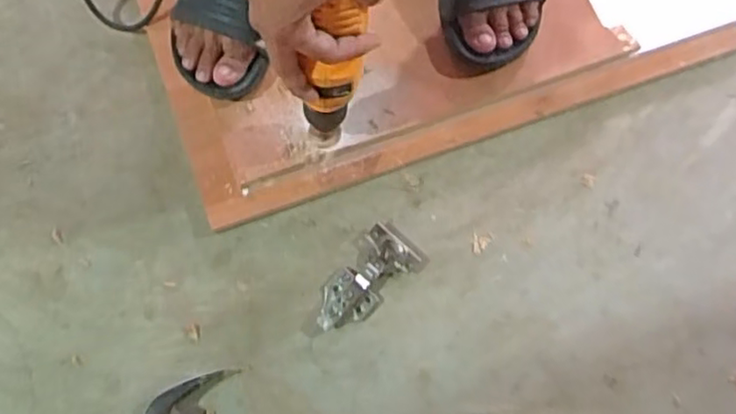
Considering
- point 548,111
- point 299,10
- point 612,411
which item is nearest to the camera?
point 299,10

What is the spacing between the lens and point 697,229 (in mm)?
741

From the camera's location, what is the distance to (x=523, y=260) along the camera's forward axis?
723mm

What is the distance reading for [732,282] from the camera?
72.1 centimetres

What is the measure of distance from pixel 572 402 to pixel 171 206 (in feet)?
1.53

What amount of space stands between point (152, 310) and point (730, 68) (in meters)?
0.71

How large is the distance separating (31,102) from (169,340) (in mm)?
317

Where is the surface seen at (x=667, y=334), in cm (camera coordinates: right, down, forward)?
(30.9, 13.2, 69.6)

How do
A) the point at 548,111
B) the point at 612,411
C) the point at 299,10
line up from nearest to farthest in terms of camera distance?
the point at 299,10, the point at 612,411, the point at 548,111

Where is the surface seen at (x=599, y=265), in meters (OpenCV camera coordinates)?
(0.247, 0.062, 0.718)

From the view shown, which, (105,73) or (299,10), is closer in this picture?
(299,10)

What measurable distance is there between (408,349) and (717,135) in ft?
1.42

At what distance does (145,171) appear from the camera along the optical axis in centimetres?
74.2

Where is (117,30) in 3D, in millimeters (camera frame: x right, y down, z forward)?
(-291, -205, 782)

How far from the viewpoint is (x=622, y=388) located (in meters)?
0.69

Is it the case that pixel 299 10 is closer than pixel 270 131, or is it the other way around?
pixel 299 10

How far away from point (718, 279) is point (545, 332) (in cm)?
19.8

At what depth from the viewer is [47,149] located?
74.4 centimetres

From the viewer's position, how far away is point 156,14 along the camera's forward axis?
75.7 cm

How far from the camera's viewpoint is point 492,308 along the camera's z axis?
71.1cm

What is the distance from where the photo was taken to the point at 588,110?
76.9 centimetres

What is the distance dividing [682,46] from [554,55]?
0.17 metres

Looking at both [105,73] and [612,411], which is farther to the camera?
[105,73]
